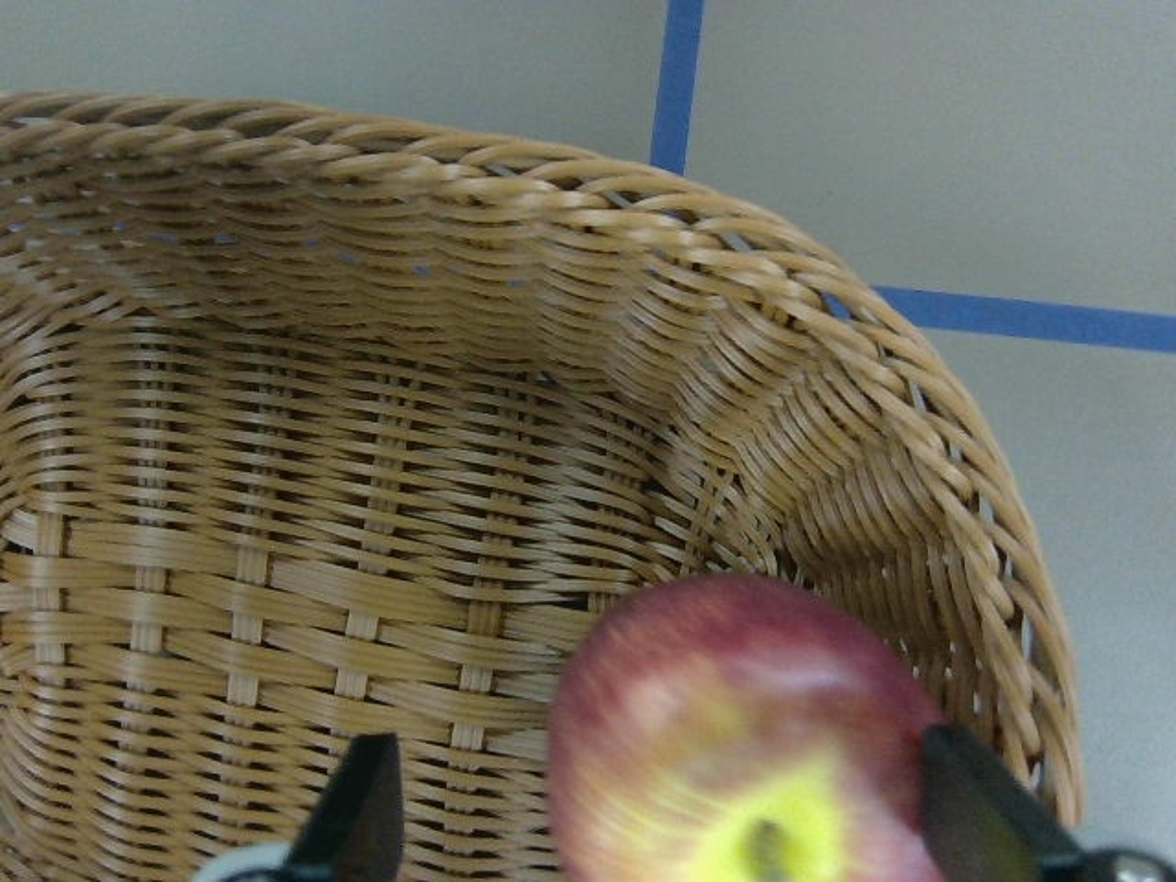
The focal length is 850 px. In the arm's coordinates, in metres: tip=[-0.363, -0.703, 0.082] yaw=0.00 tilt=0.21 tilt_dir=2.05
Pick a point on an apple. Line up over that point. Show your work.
Apple: at (737, 726)
Going straight down, the gripper lands at: (655, 740)
Offset right in the image: about 0.015 m
Offset up in the image: about 0.002 m
Image right, in the arm's axes = (cos(yaw), sin(yaw)) = (cos(0.00), sin(0.00)) = (1.000, 0.000)
Image up, in the arm's axes = (-sin(yaw), cos(yaw)) = (0.000, 1.000)
Move = offset right * image right + offset up * image up = 0.015 * (1.000, 0.000) + 0.002 * (0.000, 1.000) = (0.015, 0.002) m
Goal = tip + move = (-0.363, -0.703) + (0.015, 0.002) = (-0.348, -0.701) m
Length of the move = sqrt(0.015^2 + 0.002^2) = 0.015 m
Lined up before moving (within 0.02 m)? 0.015 < 0.02, so yes
